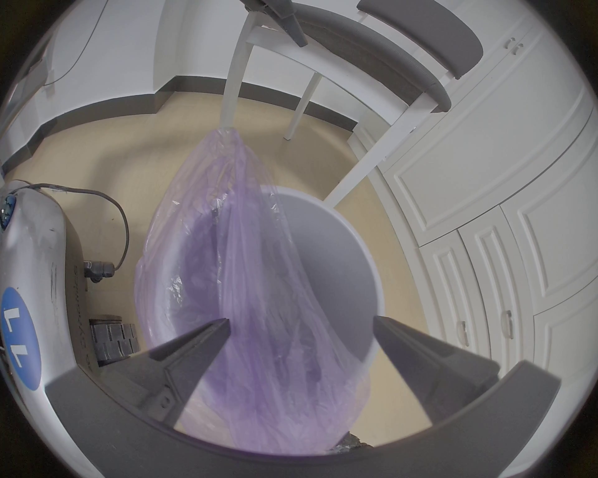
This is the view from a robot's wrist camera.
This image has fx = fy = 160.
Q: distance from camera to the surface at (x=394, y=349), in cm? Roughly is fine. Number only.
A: 7
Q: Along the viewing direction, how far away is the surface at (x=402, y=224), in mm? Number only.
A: 671
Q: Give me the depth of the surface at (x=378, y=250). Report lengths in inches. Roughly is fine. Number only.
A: 23
